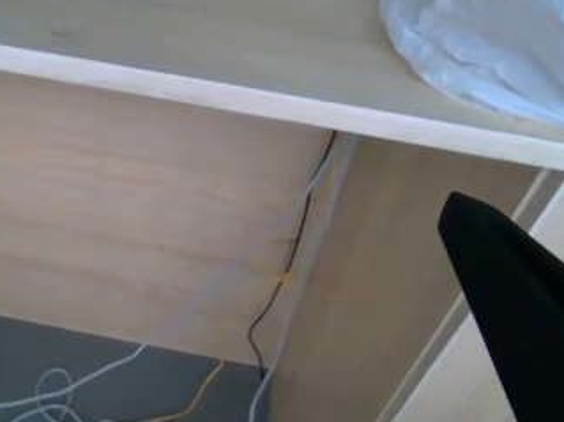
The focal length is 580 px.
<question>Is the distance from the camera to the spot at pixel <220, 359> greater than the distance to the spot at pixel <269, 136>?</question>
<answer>Yes</answer>
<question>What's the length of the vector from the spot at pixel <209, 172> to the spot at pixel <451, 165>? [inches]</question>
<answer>18.8 in</answer>
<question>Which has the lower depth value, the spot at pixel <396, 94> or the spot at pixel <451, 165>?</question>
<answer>The spot at pixel <396, 94></answer>
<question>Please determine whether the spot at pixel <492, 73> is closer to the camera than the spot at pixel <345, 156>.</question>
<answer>Yes</answer>
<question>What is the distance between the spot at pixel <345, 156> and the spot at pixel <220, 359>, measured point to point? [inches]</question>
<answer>22.9 in</answer>
